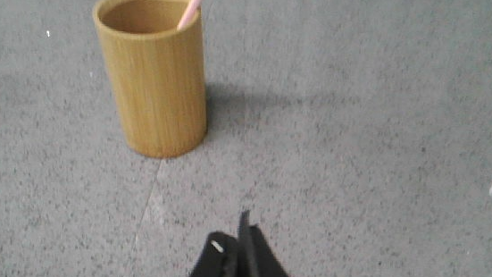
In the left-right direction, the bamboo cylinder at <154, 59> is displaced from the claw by 2.3 inches left.
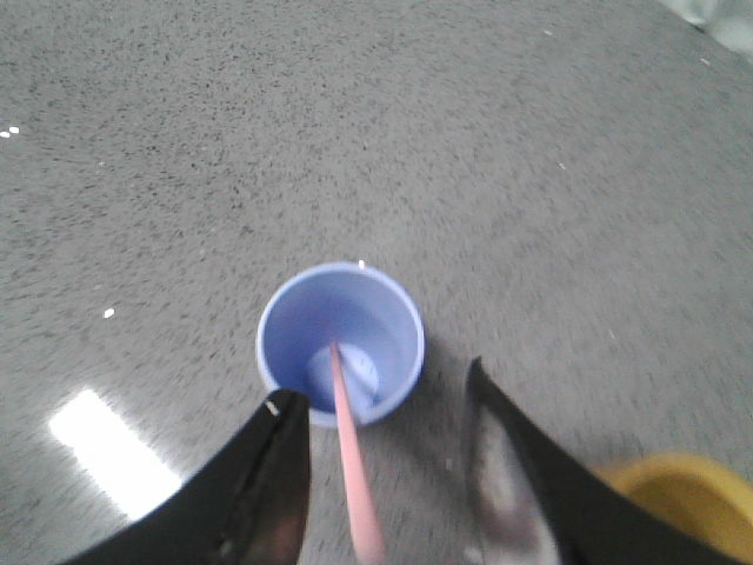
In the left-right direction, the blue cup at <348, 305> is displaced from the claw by 0.7 inches left.
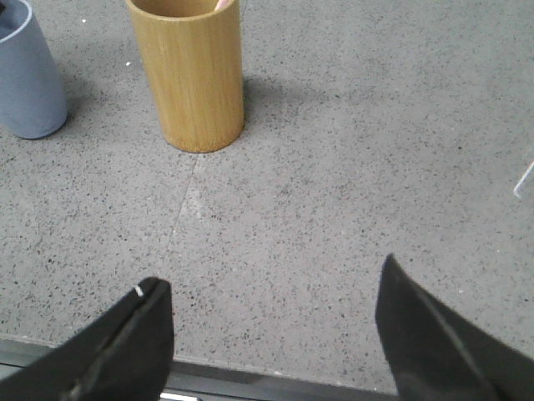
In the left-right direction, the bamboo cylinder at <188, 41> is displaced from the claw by 2.2 inches left.
